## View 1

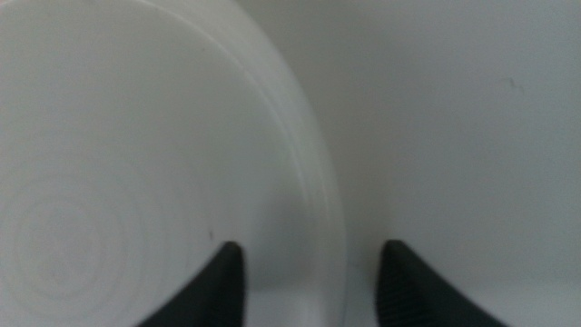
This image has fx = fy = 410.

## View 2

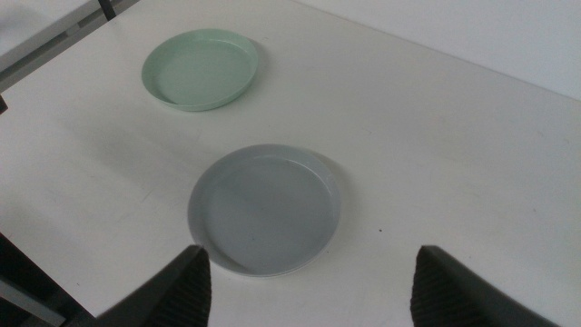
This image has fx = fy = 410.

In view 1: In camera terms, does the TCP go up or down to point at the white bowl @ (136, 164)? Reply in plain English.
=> In the wrist camera image, pointing straight at the white bowl @ (136, 164) requires the gripper to move up.
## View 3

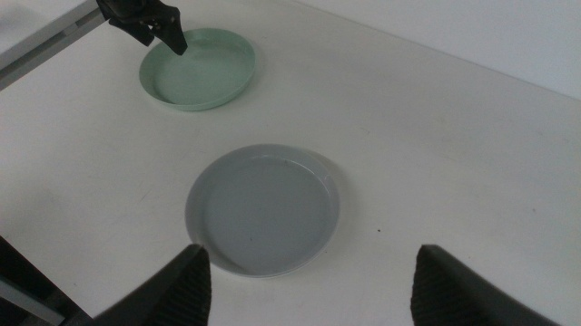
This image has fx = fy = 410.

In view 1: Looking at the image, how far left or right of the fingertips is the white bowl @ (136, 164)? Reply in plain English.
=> The left/right gap between the gripper fingers and the white bowl @ (136, 164) measures 2.1 inches to the left.
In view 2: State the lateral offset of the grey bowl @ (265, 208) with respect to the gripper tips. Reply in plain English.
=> The lateral move that lines the hand up with the grey bowl @ (265, 208) is 1.4 inches to the left.
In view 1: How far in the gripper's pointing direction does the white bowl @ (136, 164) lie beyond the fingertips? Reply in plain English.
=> For the fingertips to be even with the white bowl @ (136, 164), the arm must advance 0.8 inches.
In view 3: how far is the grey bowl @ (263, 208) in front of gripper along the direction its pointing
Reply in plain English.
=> The approach-axis offset between the TCP and the grey bowl @ (263, 208) is 13.9 inches.
